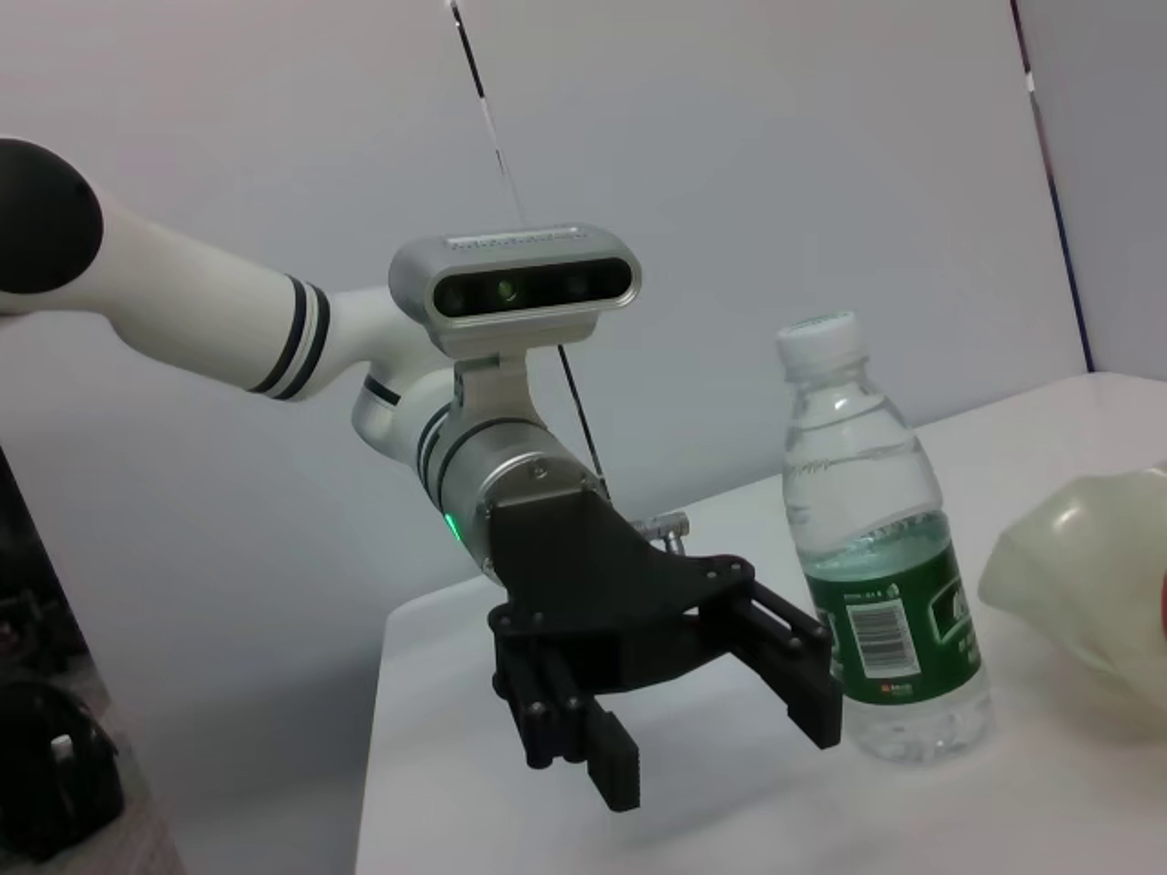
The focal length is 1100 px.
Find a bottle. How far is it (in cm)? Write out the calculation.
Location: (877, 566)
Opposite edges: (816, 319), (928, 761)
Span in pixels = √((928 − 816)² + (761 − 319)²) = 456 px
True span ≈ 17.9 cm
Depth = focal length × true span / span in pixels = 1100 × 17.9 / 456 = 43.2 cm
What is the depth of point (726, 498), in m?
0.86
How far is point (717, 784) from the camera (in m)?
0.47
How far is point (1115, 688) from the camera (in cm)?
41.8
